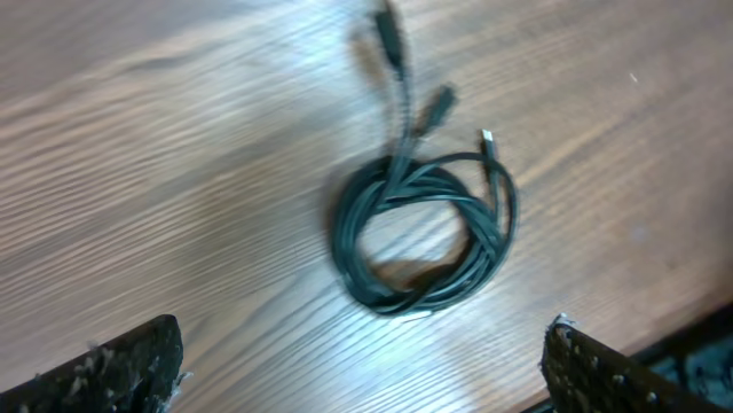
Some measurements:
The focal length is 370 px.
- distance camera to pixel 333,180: 0.245 metres
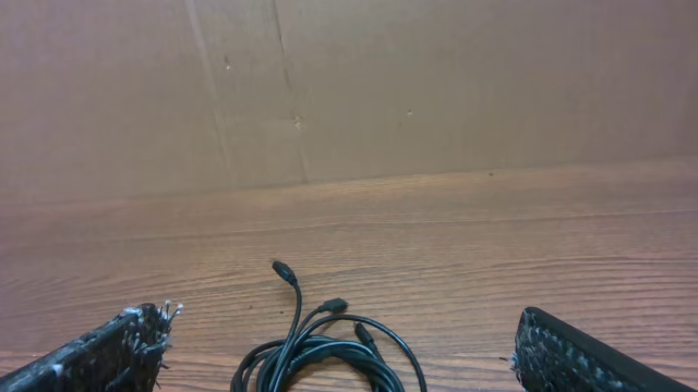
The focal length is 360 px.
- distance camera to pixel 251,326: 0.351 metres
